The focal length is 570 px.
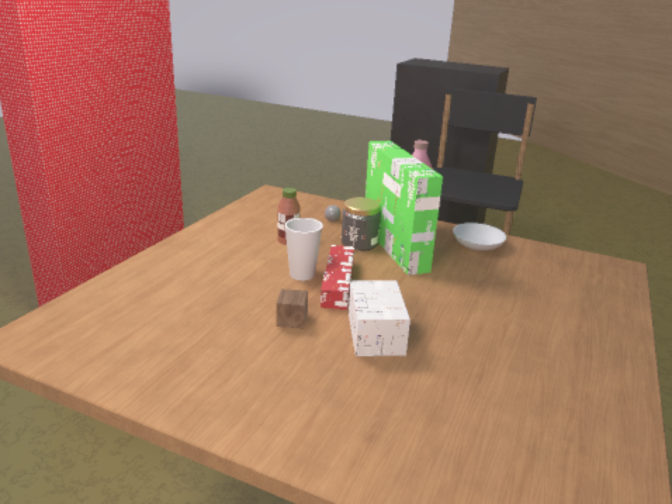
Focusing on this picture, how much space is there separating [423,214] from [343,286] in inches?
8.64

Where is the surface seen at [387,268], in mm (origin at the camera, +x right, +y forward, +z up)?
(106, 1174, -33)

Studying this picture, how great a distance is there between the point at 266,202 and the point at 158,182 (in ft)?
3.73

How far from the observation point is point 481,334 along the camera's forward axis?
0.97 m

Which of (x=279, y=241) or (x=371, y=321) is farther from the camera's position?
(x=279, y=241)

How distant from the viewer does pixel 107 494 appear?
1.57m

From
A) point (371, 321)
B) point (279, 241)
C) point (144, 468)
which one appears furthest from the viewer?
point (144, 468)

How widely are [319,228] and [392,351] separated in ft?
0.95

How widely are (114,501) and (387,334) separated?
3.555ft

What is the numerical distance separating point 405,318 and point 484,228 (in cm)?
53.4

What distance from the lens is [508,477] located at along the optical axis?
2.284 feet

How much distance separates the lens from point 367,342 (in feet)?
2.92

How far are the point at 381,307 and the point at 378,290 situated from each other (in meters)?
0.05

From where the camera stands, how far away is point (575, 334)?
0.98 meters

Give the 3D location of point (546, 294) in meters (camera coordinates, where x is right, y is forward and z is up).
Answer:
(0.407, 1.103, -0.083)

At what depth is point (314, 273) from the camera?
1121 mm

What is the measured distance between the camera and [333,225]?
135.7 cm

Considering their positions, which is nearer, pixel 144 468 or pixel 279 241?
pixel 279 241

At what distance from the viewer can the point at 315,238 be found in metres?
1.07

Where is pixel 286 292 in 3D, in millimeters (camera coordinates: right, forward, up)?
(-84, 976, -68)

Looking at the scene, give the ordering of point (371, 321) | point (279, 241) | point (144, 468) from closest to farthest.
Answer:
point (371, 321)
point (279, 241)
point (144, 468)

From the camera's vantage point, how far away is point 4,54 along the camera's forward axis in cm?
178.8
